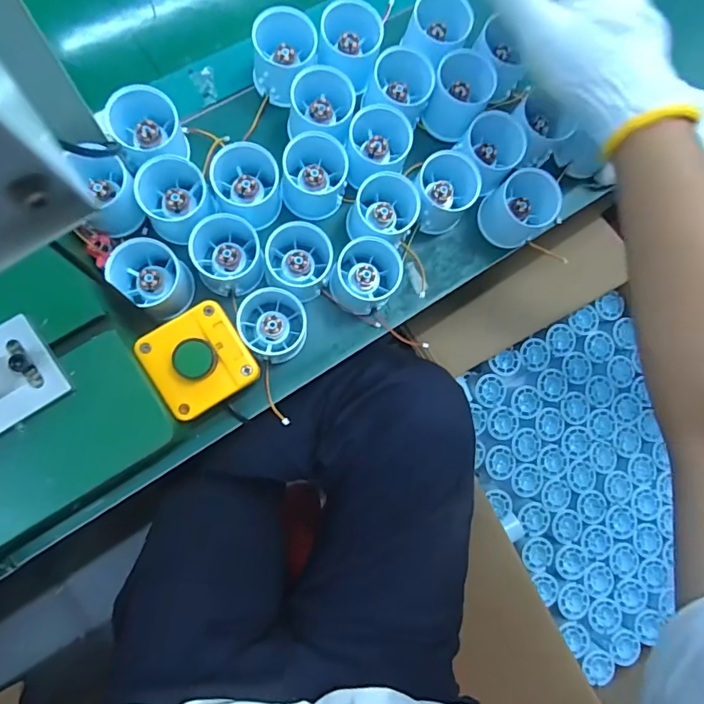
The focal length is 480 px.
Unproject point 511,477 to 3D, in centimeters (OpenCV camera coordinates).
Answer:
(26.8, 21.0, 80.5)

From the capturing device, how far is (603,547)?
81.4 centimetres

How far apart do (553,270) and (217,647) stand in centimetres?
67.5

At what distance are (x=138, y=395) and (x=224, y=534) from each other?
0.909 ft

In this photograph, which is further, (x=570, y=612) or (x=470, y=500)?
(x=570, y=612)

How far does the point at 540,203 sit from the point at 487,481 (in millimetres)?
555

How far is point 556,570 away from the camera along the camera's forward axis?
2.626 feet

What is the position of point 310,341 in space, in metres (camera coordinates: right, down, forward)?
(-0.036, -0.009, 0.408)

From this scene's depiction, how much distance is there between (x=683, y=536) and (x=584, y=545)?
59.7 centimetres

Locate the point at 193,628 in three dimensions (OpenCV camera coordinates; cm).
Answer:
(-16.6, 28.9, 50.2)

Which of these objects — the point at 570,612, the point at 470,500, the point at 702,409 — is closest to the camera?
the point at 702,409

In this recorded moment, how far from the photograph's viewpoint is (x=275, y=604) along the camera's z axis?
50.9 cm

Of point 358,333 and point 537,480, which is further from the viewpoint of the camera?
point 537,480

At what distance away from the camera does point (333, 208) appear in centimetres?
41.7

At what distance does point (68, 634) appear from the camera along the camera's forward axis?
3.439 ft

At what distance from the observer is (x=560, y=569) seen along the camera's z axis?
2.629ft

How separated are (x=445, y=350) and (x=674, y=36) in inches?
18.83

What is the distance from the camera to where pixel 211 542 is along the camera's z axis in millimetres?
539

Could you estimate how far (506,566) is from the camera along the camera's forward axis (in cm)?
66.7

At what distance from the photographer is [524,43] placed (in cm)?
33.1

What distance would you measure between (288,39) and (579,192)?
11.94 inches

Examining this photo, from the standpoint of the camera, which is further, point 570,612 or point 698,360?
point 570,612

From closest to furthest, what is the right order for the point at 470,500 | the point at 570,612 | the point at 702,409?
1. the point at 702,409
2. the point at 470,500
3. the point at 570,612
